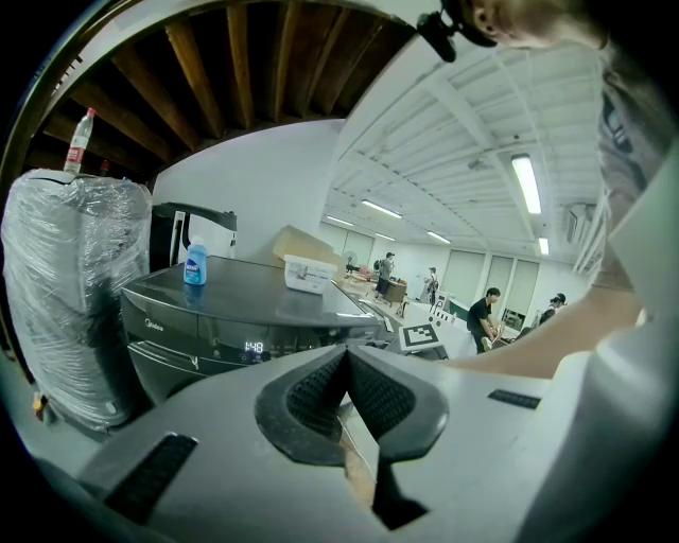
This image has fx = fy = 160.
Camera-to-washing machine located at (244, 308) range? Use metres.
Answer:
0.28 metres
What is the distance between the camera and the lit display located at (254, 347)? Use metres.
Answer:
0.25 metres
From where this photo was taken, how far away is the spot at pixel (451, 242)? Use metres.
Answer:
4.47 metres
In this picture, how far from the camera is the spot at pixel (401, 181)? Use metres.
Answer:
2.53 metres
